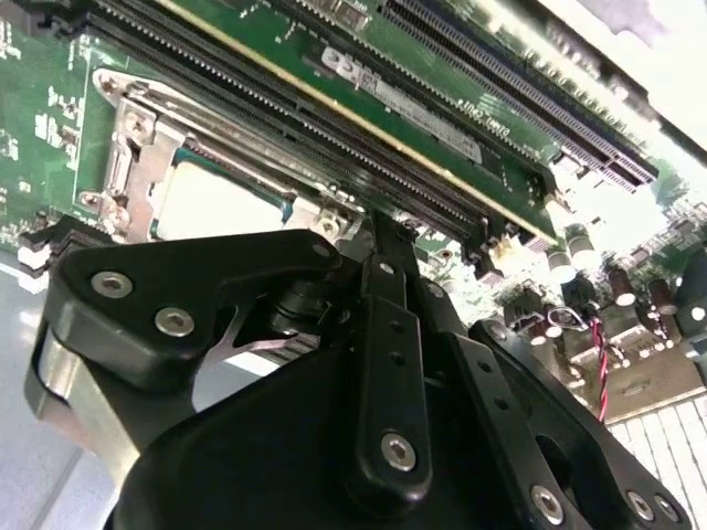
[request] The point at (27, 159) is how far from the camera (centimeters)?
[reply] 16.1
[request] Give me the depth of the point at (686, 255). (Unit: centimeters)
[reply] 15.0
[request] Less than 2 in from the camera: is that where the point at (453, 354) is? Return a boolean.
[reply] False
